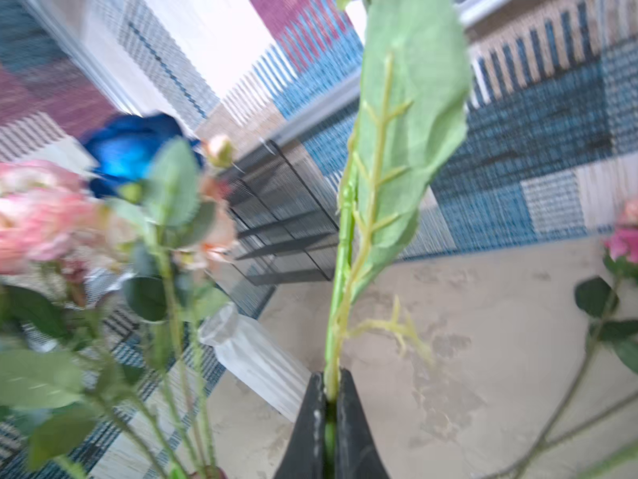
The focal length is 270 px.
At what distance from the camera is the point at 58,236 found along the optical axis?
220mm

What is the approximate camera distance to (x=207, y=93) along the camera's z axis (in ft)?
1.998

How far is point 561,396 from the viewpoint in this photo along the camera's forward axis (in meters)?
0.302

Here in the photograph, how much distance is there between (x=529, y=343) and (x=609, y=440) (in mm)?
115

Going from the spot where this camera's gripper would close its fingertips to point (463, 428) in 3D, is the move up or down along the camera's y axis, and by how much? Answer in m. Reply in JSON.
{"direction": "down", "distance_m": 0.178}

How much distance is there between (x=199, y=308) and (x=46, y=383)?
10.5 centimetres

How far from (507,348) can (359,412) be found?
40.8cm

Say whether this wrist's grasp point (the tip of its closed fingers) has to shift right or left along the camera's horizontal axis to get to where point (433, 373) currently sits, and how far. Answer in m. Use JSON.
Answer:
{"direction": "right", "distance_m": 0.175}

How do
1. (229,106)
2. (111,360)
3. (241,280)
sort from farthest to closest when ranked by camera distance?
(241,280), (229,106), (111,360)

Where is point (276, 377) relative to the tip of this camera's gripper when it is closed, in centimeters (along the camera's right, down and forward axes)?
(-7.1, 16.1, 35.2)

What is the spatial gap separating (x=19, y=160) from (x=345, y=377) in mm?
856

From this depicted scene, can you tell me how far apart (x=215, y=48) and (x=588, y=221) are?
0.725 metres

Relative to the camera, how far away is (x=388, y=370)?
0.464 m

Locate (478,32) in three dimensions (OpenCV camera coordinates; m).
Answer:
(0.214, -0.259, 0.347)

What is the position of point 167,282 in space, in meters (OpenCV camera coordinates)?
(-0.114, 0.030, 0.209)

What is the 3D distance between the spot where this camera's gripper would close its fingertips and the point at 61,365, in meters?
0.219

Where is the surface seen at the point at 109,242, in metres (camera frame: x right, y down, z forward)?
(-0.189, 0.002, 0.252)

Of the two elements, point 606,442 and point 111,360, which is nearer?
point 111,360

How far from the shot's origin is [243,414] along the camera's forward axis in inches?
23.72

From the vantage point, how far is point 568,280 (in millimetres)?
385

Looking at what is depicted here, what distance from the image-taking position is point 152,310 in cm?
20.5

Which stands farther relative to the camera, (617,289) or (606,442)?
(617,289)

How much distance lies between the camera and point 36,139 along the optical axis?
2.061 feet

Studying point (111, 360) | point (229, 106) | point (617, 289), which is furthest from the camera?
point (229, 106)

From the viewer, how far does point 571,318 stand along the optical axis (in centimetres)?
34.9

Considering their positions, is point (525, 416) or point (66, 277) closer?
point (66, 277)

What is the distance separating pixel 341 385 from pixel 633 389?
15.40 inches
